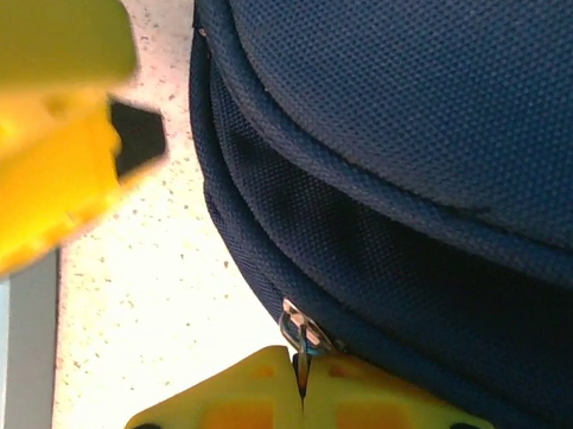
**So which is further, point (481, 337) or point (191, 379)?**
point (191, 379)

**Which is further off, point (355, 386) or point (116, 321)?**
Point (116, 321) sits farther back.

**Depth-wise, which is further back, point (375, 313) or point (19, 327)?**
Point (19, 327) sits farther back.

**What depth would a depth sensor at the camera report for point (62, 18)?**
6.6 cm, roughly.

